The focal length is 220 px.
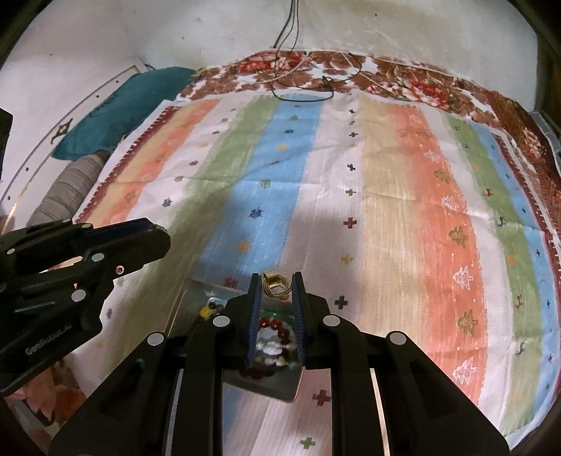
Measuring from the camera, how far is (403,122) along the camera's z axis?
0.433m

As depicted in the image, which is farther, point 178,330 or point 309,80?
point 309,80

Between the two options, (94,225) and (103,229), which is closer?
(103,229)

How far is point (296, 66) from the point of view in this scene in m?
0.669

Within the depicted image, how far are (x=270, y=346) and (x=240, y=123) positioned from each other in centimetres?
49.9

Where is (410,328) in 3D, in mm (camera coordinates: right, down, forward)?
(155, 117, 203)

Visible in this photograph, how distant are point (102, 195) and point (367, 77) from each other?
2.983 feet

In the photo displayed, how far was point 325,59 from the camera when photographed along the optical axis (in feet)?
2.100

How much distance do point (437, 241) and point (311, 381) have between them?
25.6 centimetres

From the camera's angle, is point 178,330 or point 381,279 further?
point 381,279

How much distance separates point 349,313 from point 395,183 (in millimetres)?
231

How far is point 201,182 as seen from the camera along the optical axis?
39.3cm

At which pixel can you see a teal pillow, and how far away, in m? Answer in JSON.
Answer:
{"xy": [123, 105], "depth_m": 0.565}

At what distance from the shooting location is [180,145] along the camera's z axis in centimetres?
49.3

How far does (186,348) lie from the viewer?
67 millimetres

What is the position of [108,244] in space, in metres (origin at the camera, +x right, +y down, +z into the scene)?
(-0.087, 0.008, 0.084)

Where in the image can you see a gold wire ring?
(278, 287)

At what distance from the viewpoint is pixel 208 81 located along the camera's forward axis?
0.720 m

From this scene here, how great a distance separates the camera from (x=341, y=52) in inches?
24.02
